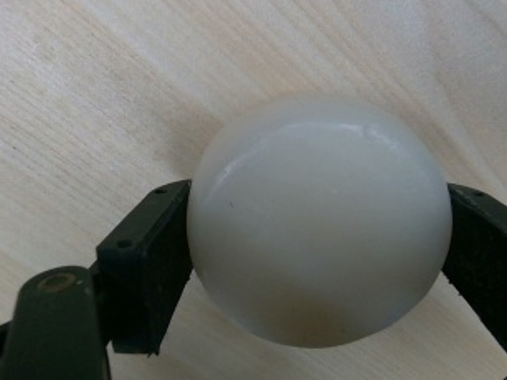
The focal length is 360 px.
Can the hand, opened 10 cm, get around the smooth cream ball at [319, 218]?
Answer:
Yes.
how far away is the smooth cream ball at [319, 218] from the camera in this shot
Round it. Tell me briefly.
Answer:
7 cm.
